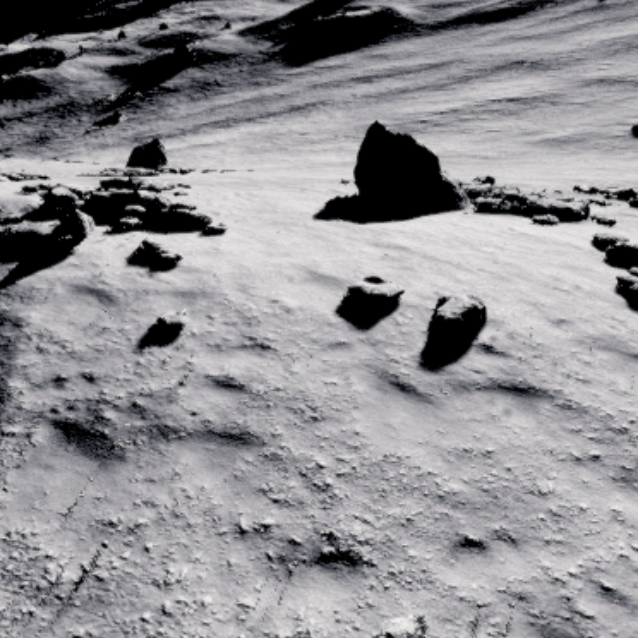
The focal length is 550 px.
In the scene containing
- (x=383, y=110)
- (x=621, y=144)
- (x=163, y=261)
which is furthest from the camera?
(x=383, y=110)

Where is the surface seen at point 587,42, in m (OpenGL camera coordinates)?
(36.24, 36.48, -79.88)

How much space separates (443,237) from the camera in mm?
14190

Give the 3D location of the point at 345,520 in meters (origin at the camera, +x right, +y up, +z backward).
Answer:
(0.29, -2.19, -5.66)

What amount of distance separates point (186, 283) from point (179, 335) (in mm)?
1971

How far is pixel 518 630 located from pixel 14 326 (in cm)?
853

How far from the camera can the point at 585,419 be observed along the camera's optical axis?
7351 mm

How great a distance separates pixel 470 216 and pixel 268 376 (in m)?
11.4

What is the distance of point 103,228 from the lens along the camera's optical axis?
13511mm

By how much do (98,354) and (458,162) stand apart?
33.5 m

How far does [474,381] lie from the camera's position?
316 inches

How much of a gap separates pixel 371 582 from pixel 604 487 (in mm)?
3131

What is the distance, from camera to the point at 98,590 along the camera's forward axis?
4.91 metres

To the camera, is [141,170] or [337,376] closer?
[337,376]

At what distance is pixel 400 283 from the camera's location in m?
11.0

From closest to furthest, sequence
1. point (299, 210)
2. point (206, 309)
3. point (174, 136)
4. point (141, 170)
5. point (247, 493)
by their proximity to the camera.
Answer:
point (247, 493)
point (206, 309)
point (299, 210)
point (141, 170)
point (174, 136)

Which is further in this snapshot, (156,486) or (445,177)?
(445,177)

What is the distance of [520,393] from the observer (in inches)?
308

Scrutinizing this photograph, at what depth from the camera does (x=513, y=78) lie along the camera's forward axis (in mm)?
68810

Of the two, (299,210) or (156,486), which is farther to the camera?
(299,210)

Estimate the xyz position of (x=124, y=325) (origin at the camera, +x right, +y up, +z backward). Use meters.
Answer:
(-3.18, -0.15, -9.13)

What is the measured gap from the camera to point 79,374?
7891mm

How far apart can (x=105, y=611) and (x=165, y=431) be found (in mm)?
2471
